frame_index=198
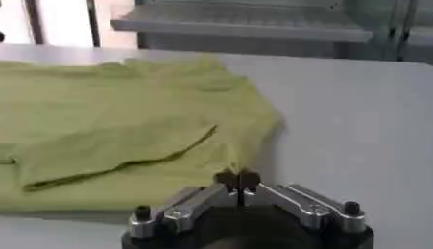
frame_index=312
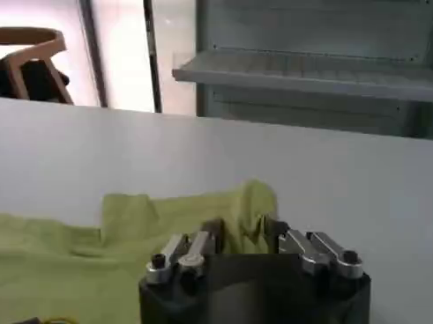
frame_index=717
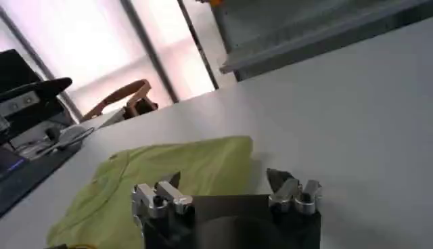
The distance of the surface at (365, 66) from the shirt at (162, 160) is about 38 cm.
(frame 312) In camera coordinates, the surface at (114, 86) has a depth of 178 cm.
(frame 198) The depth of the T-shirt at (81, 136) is 30 cm.
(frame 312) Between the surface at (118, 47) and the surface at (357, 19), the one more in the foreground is the surface at (357, 19).
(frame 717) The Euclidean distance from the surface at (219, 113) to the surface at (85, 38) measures 205 cm.
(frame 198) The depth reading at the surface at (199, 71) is 47 cm.
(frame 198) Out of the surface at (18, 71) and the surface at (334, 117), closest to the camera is the surface at (334, 117).
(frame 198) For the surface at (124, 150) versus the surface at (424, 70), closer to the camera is the surface at (124, 150).
